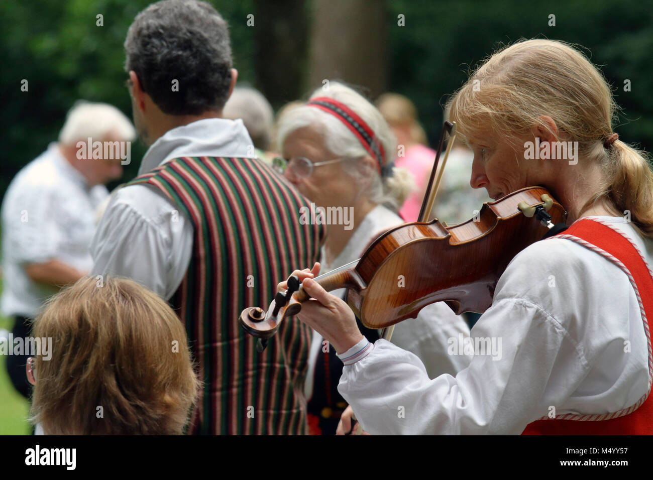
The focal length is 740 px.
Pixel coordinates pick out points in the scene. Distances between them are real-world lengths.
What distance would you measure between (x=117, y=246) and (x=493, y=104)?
3.46 ft

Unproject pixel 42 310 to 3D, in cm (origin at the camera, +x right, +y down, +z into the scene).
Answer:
(-64, 16, 167)

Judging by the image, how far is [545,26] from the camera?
12211 mm

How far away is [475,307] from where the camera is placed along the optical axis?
1.77 metres

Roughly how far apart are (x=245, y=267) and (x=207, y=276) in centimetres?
12

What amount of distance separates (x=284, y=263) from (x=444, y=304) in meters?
0.53

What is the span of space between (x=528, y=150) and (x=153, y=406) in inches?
38.1

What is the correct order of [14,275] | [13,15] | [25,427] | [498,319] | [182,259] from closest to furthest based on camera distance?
1. [498,319]
2. [182,259]
3. [14,275]
4. [25,427]
5. [13,15]

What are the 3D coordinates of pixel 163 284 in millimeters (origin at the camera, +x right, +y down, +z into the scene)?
(-445, 123, 2008)

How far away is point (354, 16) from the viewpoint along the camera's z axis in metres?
6.56

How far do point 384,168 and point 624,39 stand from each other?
10.0 meters

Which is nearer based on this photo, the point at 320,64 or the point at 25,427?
the point at 25,427

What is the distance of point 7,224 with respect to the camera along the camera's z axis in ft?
13.8

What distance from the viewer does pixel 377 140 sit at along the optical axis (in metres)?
2.79

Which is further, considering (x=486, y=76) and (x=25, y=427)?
(x=25, y=427)

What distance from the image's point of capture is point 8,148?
14.5m

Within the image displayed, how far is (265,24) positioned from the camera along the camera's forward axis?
301 inches

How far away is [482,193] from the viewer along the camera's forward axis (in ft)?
16.8

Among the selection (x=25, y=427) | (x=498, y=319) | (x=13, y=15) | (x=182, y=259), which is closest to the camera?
(x=498, y=319)

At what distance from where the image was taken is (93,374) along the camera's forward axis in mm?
1497

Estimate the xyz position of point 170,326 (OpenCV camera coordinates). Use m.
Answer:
(-0.34, 0.19, 1.59)

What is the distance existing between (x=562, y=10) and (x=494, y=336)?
1210 cm

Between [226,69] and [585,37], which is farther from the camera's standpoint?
[585,37]
